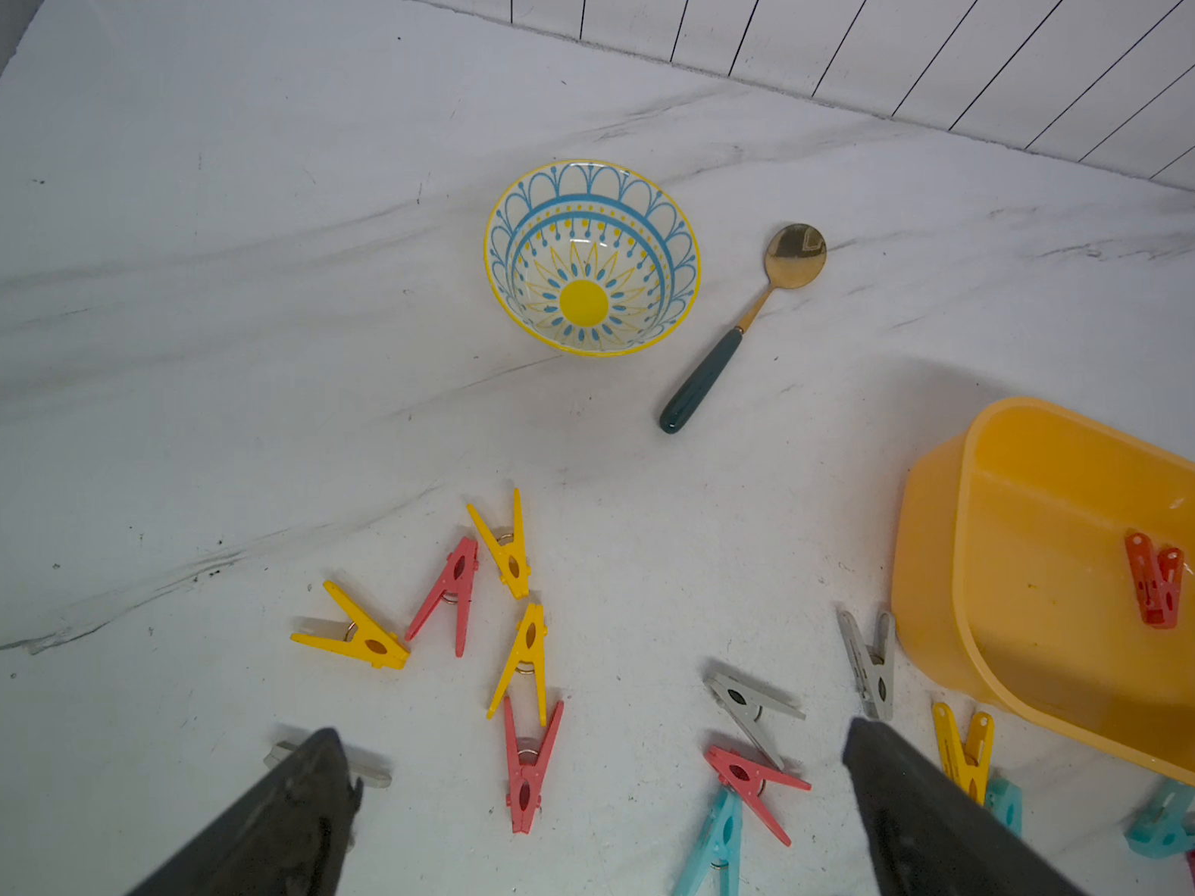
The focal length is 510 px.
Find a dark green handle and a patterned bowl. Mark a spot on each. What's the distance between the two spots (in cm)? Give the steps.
Dark green handle: at (685, 402), depth ≈ 31.3 cm
Patterned bowl: at (589, 235), depth ≈ 32.4 cm
Offset in the image plane ≈ 11.7 cm
Depth offset = 32.4 - 31.3 = 1.1 cm
Distance = √(offset in the image plane² + depth offset²) = √(11.7² + 1.1²) = 11.8 cm
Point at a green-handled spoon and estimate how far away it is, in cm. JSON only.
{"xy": [796, 248], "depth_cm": 34.9}
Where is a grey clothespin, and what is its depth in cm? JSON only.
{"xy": [740, 698], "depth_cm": 27.5}
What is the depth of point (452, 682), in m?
0.260
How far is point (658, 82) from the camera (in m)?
0.395
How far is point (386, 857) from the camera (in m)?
0.236
